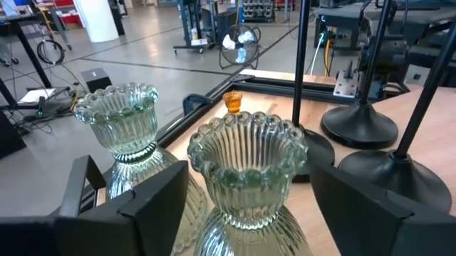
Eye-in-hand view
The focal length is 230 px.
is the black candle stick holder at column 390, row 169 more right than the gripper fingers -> Yes.
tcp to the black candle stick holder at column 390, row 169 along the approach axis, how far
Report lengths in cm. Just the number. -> 5.9
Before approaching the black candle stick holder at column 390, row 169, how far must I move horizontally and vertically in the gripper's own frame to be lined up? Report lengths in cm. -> right 11.3 and down 3.3
